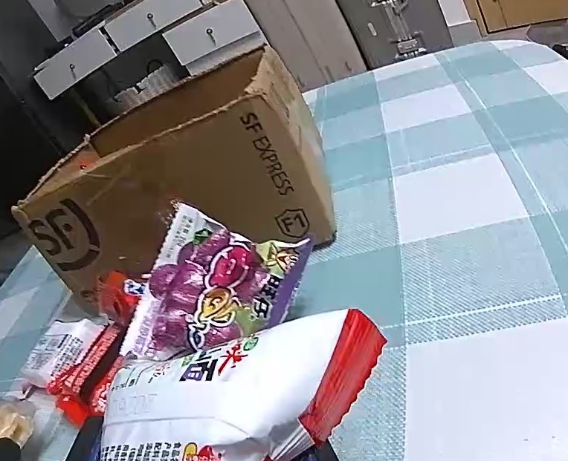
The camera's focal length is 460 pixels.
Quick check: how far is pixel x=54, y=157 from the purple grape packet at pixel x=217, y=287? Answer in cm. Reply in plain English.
Just about 207.3cm.
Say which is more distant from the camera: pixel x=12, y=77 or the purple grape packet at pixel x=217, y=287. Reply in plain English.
Pixel x=12, y=77 is further away.
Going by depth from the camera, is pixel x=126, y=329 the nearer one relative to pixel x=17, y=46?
Yes
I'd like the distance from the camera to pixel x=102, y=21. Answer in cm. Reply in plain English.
About 162.6cm from the camera.
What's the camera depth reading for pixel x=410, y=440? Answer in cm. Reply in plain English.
Pixel x=410, y=440 sits about 15.4cm away.
